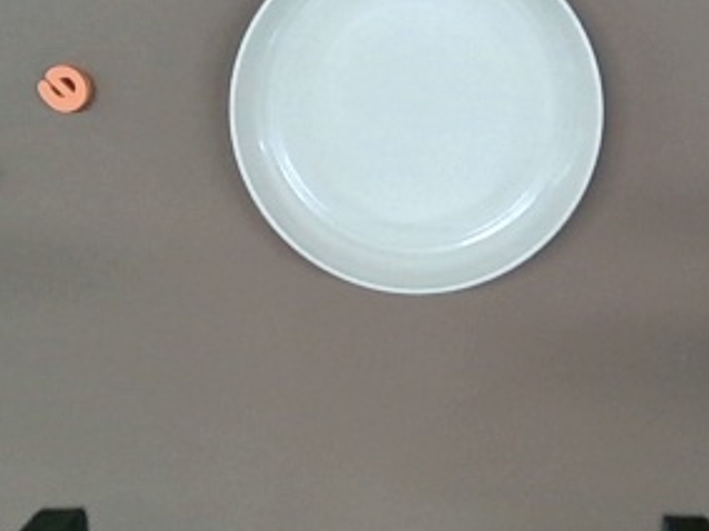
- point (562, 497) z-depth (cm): 60.3
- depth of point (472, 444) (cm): 59.8
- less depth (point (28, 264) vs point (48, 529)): point (48, 529)
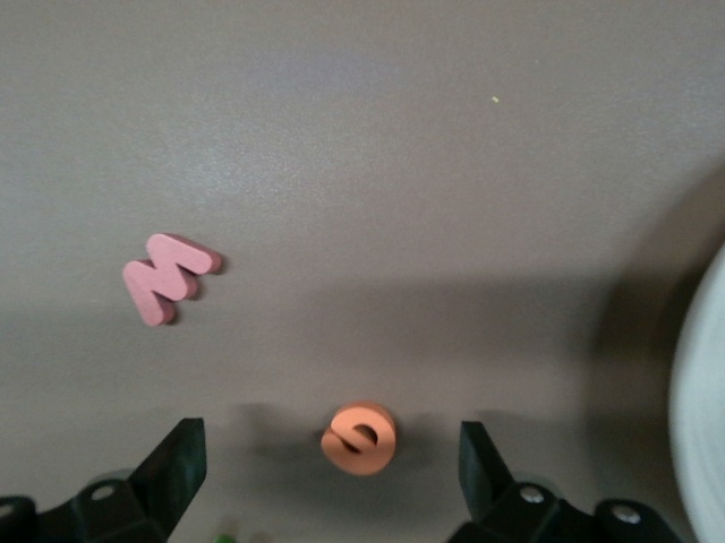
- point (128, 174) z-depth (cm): 16.6
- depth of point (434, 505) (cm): 16.4
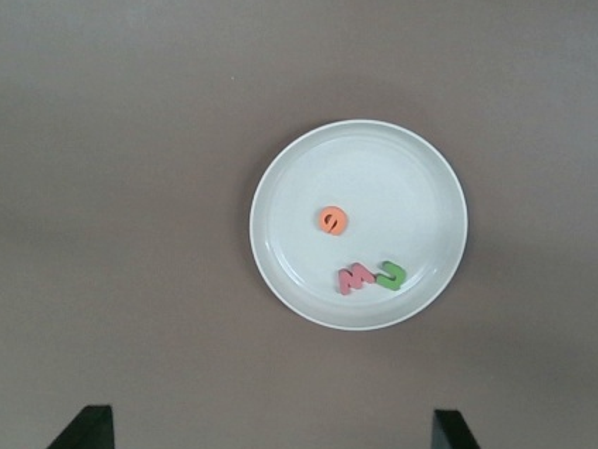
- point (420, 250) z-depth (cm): 51.6
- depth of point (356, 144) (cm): 49.3
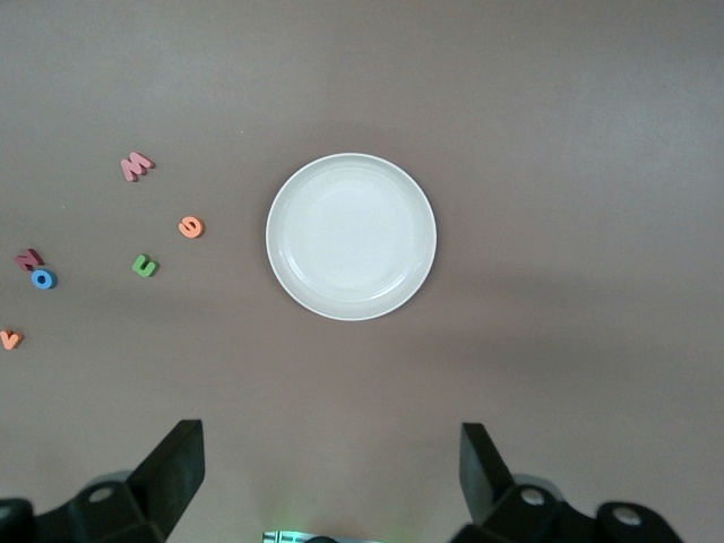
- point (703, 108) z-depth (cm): 49.3
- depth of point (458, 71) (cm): 48.6
